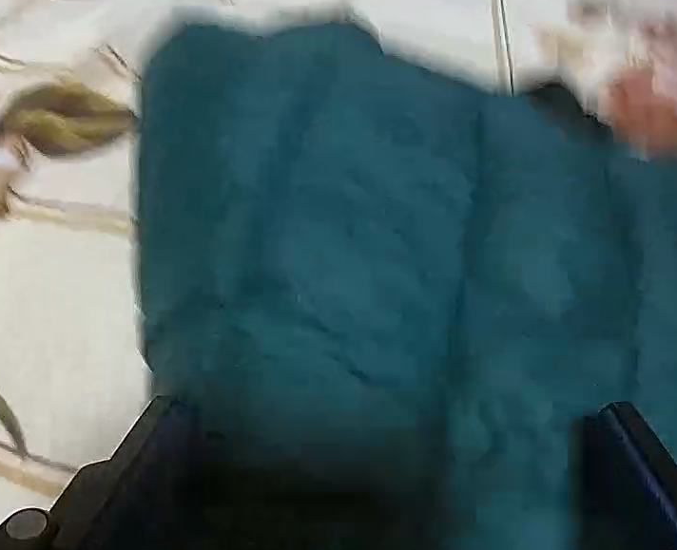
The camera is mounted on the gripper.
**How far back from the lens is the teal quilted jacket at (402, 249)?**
around 128 mm

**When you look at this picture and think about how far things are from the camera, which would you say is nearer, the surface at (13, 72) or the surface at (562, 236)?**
the surface at (562, 236)

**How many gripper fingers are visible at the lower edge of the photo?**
Two gripper fingers are visible.

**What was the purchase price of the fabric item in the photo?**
The photo cannot show this.

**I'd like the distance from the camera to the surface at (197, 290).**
around 125 mm

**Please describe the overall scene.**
A teal piece of fabric with visible creases lies on a cream-coloured surface decorated with a leafy, floral pattern. Dark gripper fingers appear at the lower left and lower right. The image is somewhat blurred, and the lower part of the fabric is in shadow.

